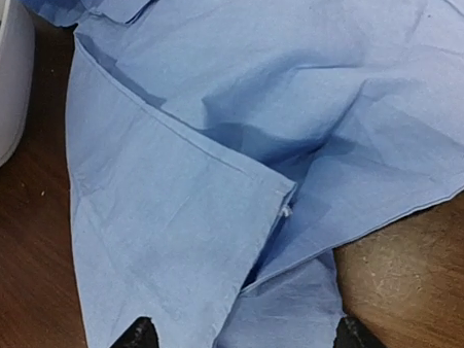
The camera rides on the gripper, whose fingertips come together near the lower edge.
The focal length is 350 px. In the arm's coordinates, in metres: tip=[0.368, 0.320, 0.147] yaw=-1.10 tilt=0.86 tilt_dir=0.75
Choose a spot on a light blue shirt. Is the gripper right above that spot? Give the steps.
Light blue shirt: at (295, 76)
Going straight down, the gripper lands at: (306, 312)
Error right in the picture: about 0.011 m (measured in the arm's xy plane; from this camera angle, the point appears left of the landing spot)
Error up in the picture: about 0.138 m
Picture right, in the arm's axes = (cos(yaw), sin(yaw)) = (cos(-1.10), sin(-1.10)) = (0.454, -0.891)
Picture up, in the arm's axes = (-sin(yaw), cos(yaw)) = (0.891, 0.454)
Move = error right * picture right + error up * picture up = 0.011 * (0.454, -0.891) + 0.138 * (0.891, 0.454) = (0.128, 0.053) m
Goal = tip + move = (0.368, 0.320) + (0.128, 0.053) = (0.496, 0.373) m
Distance to move = sqrt(0.128^2 + 0.053^2) = 0.139 m
Lined up (within 0.02 m)? 0.139 >= 0.02, so no
